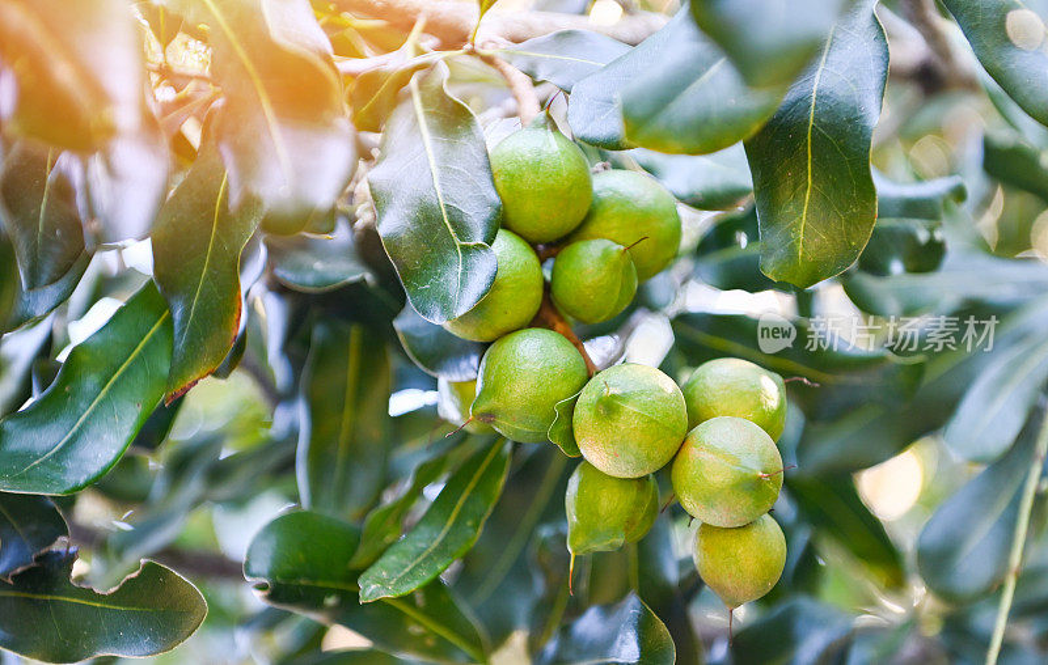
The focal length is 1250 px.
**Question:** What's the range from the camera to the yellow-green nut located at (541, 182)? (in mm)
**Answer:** About 358 mm.

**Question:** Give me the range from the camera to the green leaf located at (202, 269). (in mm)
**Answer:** About 368 mm.

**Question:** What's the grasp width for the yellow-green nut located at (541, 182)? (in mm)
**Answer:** About 27 mm.

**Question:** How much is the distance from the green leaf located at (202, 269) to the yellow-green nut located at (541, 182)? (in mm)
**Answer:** About 103 mm.

